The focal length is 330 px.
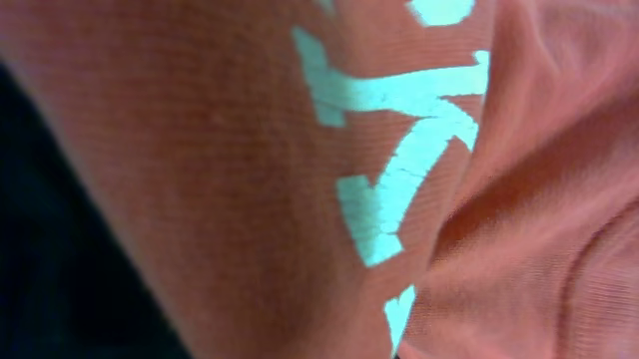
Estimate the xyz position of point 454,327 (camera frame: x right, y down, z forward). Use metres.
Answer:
(0.060, 0.066, 0.144)

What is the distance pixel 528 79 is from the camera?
0.436ft

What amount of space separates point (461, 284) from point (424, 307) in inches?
0.77

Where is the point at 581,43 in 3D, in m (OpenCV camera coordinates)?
(0.120, -0.063, 0.147)

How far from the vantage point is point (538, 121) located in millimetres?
139

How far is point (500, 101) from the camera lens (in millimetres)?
131

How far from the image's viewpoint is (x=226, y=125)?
51 millimetres

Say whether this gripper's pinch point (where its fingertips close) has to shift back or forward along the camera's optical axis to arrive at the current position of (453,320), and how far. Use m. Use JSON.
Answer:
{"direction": "forward", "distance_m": 0.049}

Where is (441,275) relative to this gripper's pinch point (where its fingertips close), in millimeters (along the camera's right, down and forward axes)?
(54, 8, 47)

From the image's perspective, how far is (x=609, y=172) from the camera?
138 millimetres

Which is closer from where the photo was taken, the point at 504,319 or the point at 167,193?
the point at 167,193

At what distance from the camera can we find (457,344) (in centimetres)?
14.4

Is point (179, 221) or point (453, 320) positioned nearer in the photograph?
point (179, 221)

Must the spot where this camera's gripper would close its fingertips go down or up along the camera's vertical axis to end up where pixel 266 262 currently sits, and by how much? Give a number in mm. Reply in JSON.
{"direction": "up", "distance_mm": 20}

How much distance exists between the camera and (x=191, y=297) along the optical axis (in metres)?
0.05

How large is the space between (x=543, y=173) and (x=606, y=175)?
25 millimetres

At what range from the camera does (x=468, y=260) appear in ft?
0.46

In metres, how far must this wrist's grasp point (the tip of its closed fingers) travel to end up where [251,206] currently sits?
0.05

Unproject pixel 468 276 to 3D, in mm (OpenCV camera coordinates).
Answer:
(66, 43, 144)

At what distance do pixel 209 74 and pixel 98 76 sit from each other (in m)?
0.01

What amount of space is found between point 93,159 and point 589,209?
0.18 m

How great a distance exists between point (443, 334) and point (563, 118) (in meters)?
0.11

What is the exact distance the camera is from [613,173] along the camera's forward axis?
0.453 feet

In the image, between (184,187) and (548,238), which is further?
(548,238)
